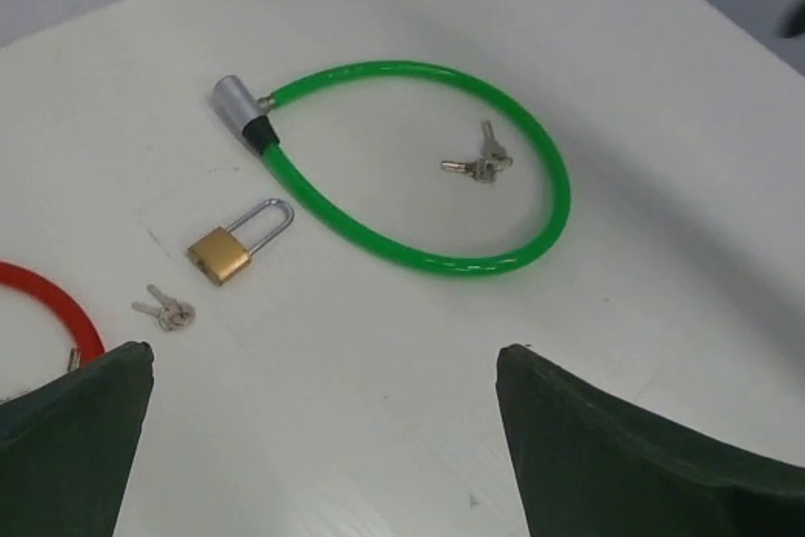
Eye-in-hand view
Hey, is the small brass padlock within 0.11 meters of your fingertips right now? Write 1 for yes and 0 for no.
0
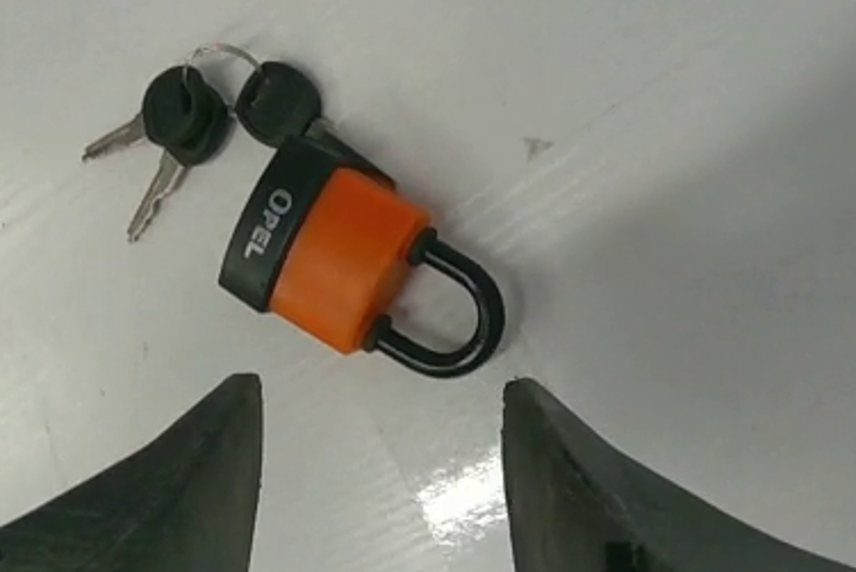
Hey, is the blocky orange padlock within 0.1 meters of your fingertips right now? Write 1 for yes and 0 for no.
1
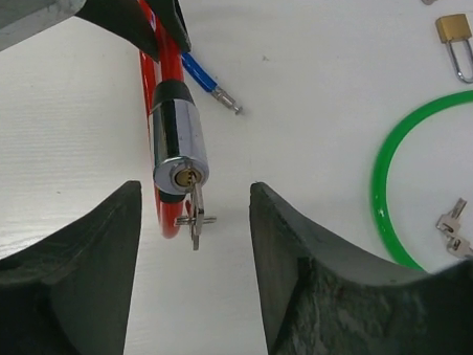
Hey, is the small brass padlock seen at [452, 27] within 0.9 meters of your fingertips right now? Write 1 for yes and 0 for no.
1
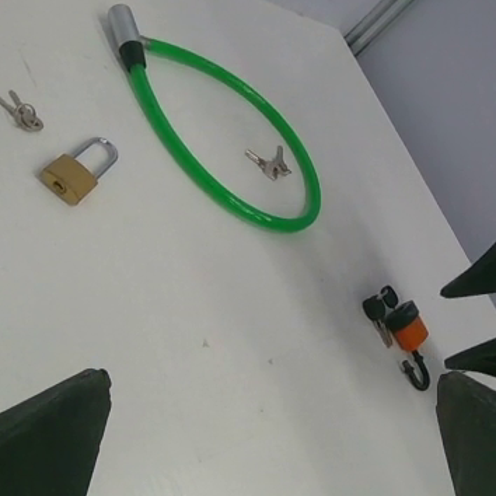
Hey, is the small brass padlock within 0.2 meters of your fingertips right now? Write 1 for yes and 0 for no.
0
